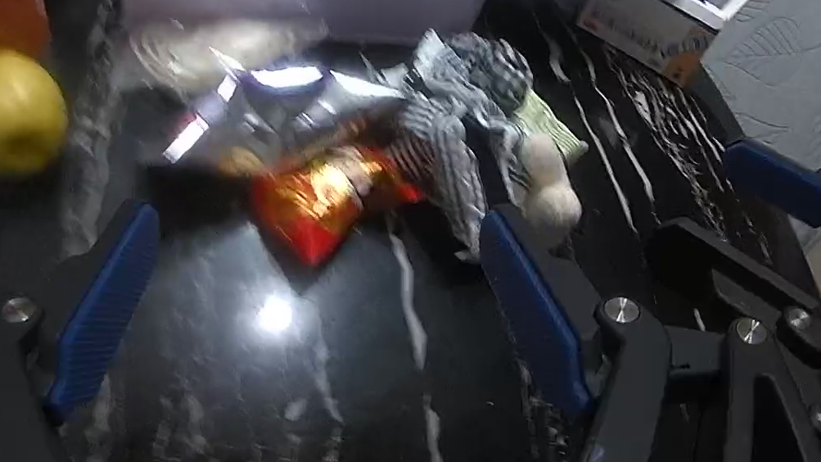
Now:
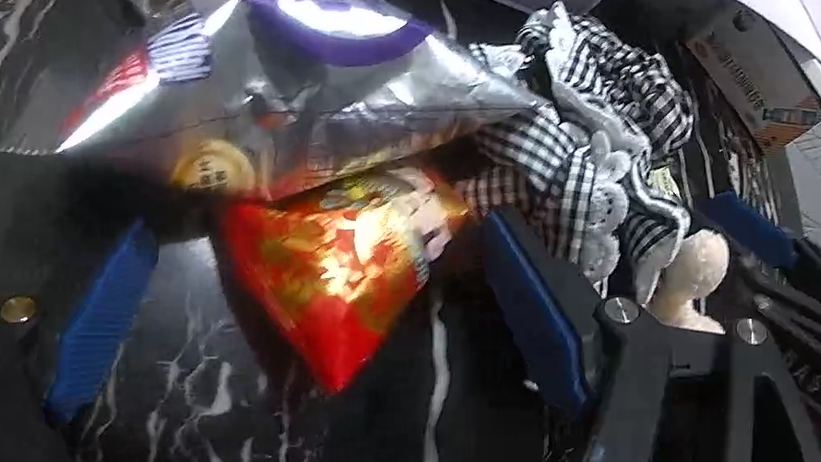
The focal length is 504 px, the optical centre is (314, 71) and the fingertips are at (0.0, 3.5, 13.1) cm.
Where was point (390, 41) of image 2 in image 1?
[316, 84]
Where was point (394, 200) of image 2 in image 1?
[336, 164]
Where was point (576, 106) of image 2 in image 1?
[437, 88]
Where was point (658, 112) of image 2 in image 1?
[499, 76]
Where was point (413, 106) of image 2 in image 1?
[336, 114]
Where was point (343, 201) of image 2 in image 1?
[310, 169]
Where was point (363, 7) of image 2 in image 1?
[298, 69]
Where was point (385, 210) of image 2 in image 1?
[331, 169]
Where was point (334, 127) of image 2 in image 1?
[297, 133]
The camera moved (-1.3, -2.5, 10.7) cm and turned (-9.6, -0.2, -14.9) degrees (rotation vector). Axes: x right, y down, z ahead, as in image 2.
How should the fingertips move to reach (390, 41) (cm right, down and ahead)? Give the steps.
Same point in image 1: (316, 84)
Lens distortion: small
Corrected for the turn = (316, 84) rotated by (9.6, 0.2, 14.9) degrees = (325, 0)
Shift in x = 325 − 390 = -65 px
Pixels from centre = 325 − 314 = 11 px
Depth = (focal length × move right − pixels from centre × move ahead) / shift = (504 × (-1.3) − 11 × 10.7) / (-65) = (-655.2 − 117.7) / (-65) = -772.9 / (-65) = 11.9 cm
Right of the camera = (x − centre x) × depth / focal length = (390 − 314) × 11.9 / 504 = 1.8 cm
Down from the camera = (y − centre y) × depth / focal length = (41 − 71) × 11.9 / 504 = -0.7 cm
Offset = (right, down, depth) − fingertips = (1.8, -0.7, 11.9) − (0.0, 3.5, 13.1) = (1.8, -4.2, -1.2) cm
Would closing now pinch that exact spot? no
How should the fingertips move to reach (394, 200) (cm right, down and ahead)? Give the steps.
Same point in image 1: (336, 164)
Lens distortion: small
Corrected for the turn = (336, 164) rotated by (9.6, 0.2, 14.9) degrees = (324, 82)
Shift in y = 82 − 200 = -118 px
Pixels from centre = 82 − 71 = 11 px
Depth = (focal length × move down − pixels from centre × move ahead) / shift = (504 × (-2.5) − 11 × 10.7) / (-118) = (-1260 − 117.7) / (-118) = -1377.7 / (-118) = 11.7 cm
Right of the camera = (x − centre x) × depth / focal length = (394 − 314) × 11.7 / 504 = 1.9 cm
Down from the camera = (y − centre y) × depth / focal length = (200 − 71) × 11.7 / 504 = 3.0 cm
Offset = (right, down, depth) − fingertips = (1.9, 3.0, 11.7) − (0.0, 3.5, 13.1) = (1.9, -0.5, -1.4) cm
Would closing now pinch that exact spot? yes
